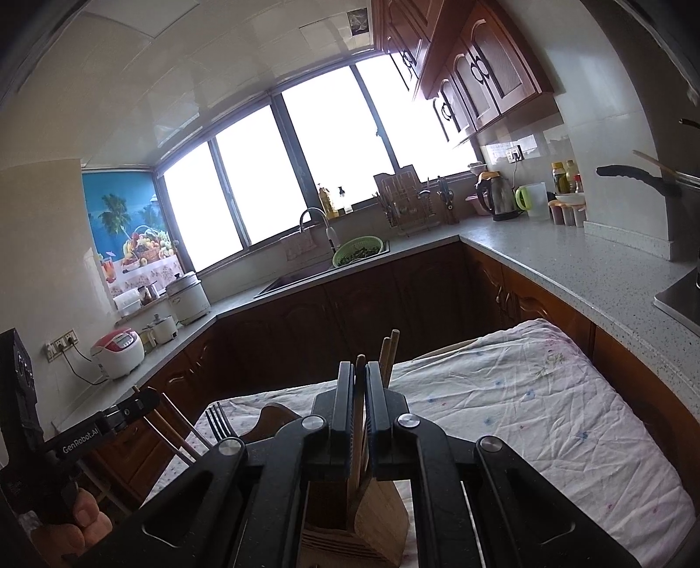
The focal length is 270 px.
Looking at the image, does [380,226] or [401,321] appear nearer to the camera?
[401,321]

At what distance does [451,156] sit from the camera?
1.692 m

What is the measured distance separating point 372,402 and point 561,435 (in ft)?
0.971

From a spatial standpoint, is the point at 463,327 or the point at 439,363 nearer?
the point at 439,363

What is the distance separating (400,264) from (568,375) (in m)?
1.020

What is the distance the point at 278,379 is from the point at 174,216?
6.015ft

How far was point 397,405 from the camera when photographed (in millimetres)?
92

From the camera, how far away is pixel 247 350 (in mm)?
1531

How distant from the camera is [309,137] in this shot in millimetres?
1776

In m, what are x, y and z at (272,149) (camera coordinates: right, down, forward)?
(-0.659, -1.195, 1.829)

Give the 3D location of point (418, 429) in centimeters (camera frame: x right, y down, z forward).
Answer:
(1.9, 4.0, 7.4)

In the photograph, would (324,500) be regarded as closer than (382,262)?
Yes

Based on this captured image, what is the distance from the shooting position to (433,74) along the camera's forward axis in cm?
104.3

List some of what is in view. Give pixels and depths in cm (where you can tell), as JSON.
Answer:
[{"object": "brown wooden board", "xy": [271, 415], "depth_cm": 19.5}, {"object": "floral cloth", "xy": [547, 415], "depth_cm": 25.6}, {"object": "fork", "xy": [218, 420]}]

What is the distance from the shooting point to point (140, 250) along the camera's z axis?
1.632m

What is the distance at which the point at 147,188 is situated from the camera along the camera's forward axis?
1.757 metres

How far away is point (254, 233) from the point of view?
207.9 centimetres

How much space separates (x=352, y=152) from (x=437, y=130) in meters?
0.652
